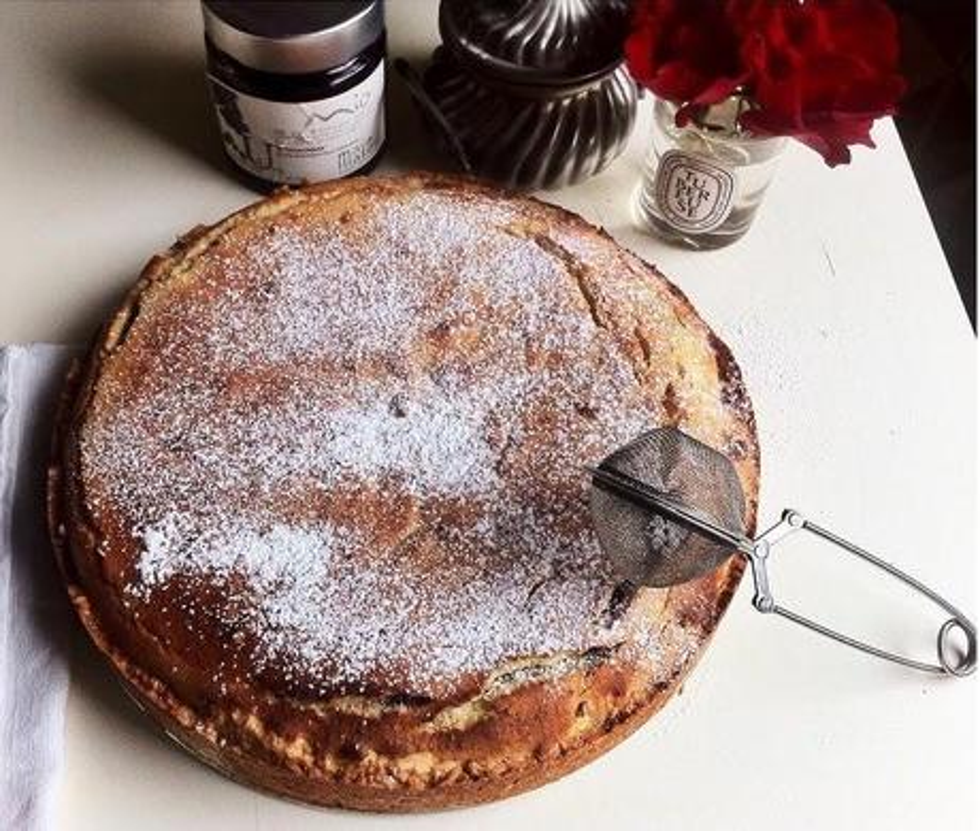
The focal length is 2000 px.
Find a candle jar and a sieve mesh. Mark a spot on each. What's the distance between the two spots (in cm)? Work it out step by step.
Candle jar: pixel (704, 175), depth: about 77.1 cm
Sieve mesh: pixel (661, 533), depth: about 66.7 cm
Difference across the image: about 13.4 cm
Depth difference = 77.1 - 66.7 = 10.4 cm
Distance = sqrt(difference across the image^2 + depth difference^2) = sqrt(13.4^2 + 10.4^2) = 17.0 cm
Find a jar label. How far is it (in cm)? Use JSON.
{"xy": [303, 131], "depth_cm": 76.7}
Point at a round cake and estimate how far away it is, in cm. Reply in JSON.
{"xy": [388, 489], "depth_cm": 69.0}
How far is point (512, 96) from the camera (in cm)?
78.4
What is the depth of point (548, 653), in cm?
66.8
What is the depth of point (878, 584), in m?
0.75
